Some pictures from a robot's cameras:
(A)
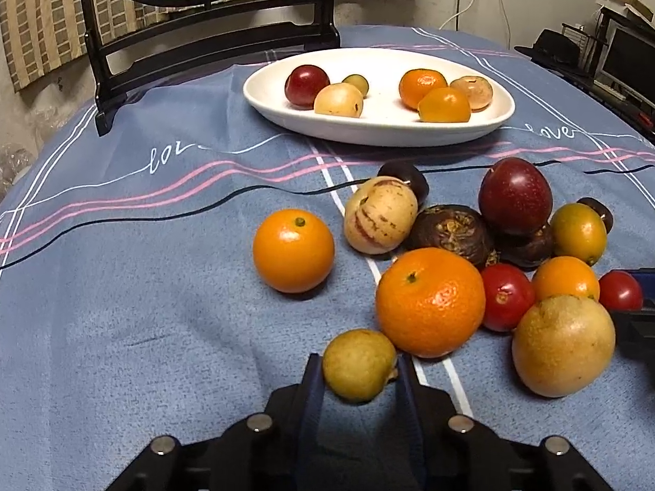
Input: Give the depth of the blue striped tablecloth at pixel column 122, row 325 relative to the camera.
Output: 0.13 metres
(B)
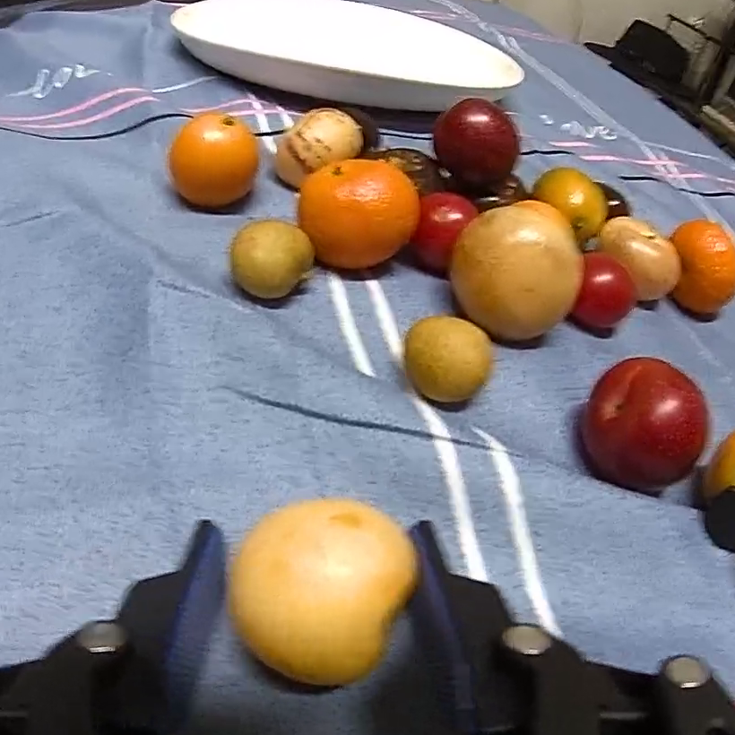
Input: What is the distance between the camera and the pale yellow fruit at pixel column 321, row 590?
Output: 0.10 metres
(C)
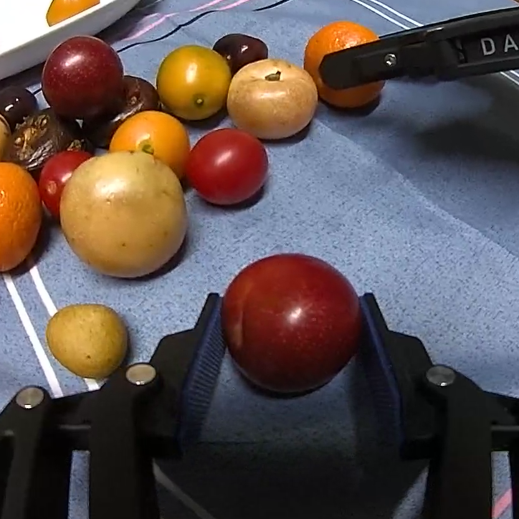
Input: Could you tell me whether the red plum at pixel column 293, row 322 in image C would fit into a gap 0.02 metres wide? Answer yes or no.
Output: no
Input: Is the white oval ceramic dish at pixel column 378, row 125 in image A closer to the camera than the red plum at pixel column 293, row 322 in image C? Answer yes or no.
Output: no
